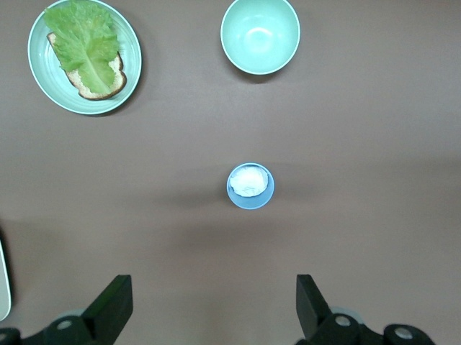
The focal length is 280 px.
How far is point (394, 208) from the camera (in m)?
0.584
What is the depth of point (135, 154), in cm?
55.3
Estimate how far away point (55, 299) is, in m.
0.602
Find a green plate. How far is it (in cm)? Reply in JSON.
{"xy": [50, 90], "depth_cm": 51.1}
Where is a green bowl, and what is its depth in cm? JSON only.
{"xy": [260, 34], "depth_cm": 51.1}
